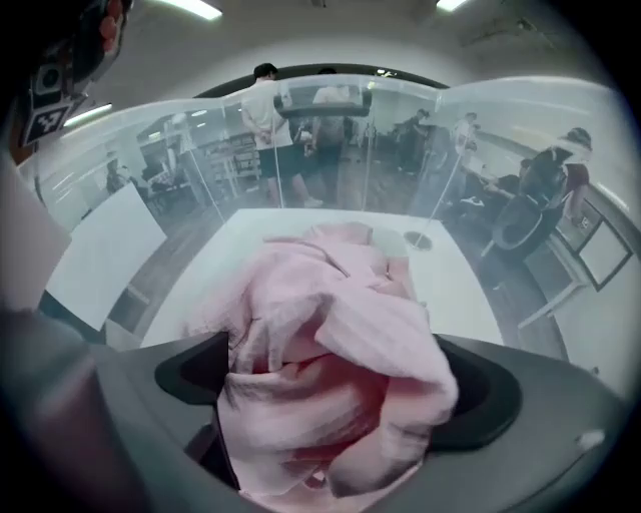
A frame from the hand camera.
Q: Tell me the distance from the viewpoint to the point at 428,133. Report lengths in mm. Number only.
A: 253
Q: Estimate how far from the lens the point at 441,322 is. Report lengths in mm. Number only.
A: 216
Q: What is the true 3D distance from the point at 428,133 to the point at 441,322 in mm? Number only.
A: 414
